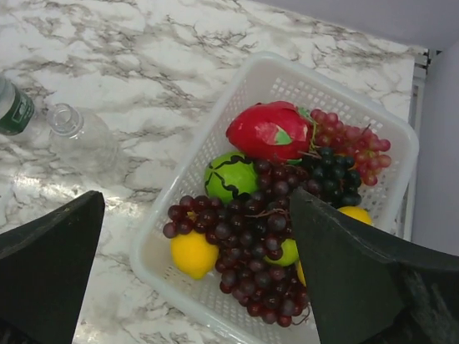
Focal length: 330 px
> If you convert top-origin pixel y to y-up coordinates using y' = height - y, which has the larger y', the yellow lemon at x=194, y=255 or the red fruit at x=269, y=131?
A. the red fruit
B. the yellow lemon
A.
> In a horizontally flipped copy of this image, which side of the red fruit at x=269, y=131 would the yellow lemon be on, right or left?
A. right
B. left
A.
